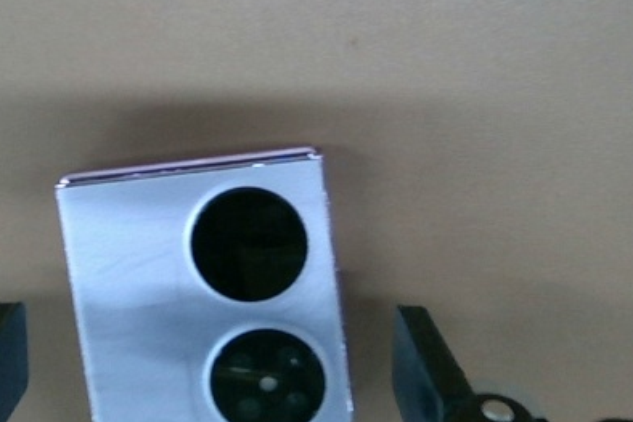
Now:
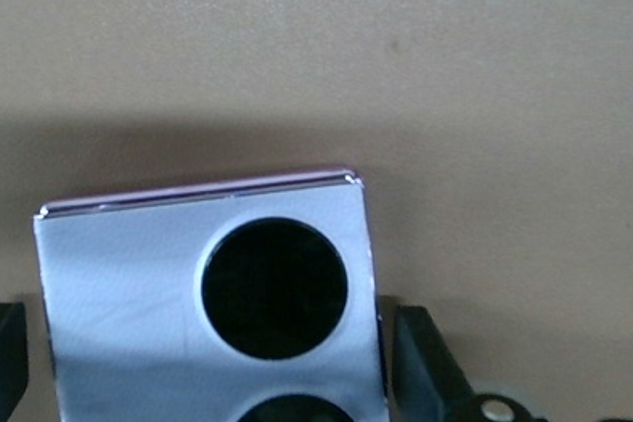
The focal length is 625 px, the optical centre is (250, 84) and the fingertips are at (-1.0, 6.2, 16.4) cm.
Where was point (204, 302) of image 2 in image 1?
[193, 255]
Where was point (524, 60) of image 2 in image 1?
[467, 54]
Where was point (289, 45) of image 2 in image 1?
[265, 44]
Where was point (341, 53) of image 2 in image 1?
[308, 50]
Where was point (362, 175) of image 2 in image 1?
[323, 152]
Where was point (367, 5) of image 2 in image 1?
[330, 9]
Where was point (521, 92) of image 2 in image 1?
[464, 81]
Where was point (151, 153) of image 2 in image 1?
[151, 133]
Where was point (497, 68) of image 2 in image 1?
[443, 61]
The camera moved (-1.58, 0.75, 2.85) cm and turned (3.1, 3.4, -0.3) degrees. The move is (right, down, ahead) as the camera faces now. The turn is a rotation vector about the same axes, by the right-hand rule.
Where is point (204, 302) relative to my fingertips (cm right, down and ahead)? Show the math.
Match in image 1: (193, 255)
Lens distortion: small
Without the rotation = (193, 255) rotated by (-3.1, -3.4, 0.3) degrees = (153, 293)
Disparity in x = 153 - 204 = -51 px
Pixels from centre = 153 - 250 = -97 px
Depth = (focal length * move right - pixels from centre * move ahead) / disparity = (625 * (-1.58) - (-97) * 2.85) / (-51) = (-987.5 - (-276.45)) / (-51) = -711.05 / (-51) = 13.9 cm
Right of the camera = (x - centre x) * depth / focal length = (204 - 250) * 13.9 / 625 = -1.0 cm
Down from the camera = (y - centre y) * depth / focal length = (302 - 84) * 13.9 / 625 = 4.8 cm
From the fingertips = (right, down, depth) - fingertips = (-1.0, 4.8, 13.9) - (-1.0, 6.2, 16.4) = (0.0, -1.4, -2.5) cm
Between the fingers? maybe
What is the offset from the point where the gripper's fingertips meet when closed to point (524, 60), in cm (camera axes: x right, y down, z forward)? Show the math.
Match in image 1: (467, 54)
Lens distortion: small
Without the rotation = (467, 54) rotated by (-3.1, -3.4, 0.3) degrees = (426, 89)
Disparity in x = 426 - 524 = -98 px
Pixels from centre = 426 - 250 = 176 px
Depth = (focal length * move right - pixels from centre * move ahead) / disparity = (625 * (-1.58) - 176 * 2.85) / (-98) = (-987.5 - 501.6) / (-98) = -1489.1 / (-98) = 15.2 cm
Right of the camera = (x - centre x) * depth / focal length = (524 - 250) * 15.2 / 625 = 6.7 cm
Down from the camera = (y - centre y) * depth / focal length = (60 - 84) * 15.2 / 625 = -0.6 cm
From the fingertips = (right, down, depth) - fingertips = (6.7, -0.6, 15.2) - (-1.0, 6.2, 16.4) = (7.7, -6.8, -1.2) cm
Between the fingers? no
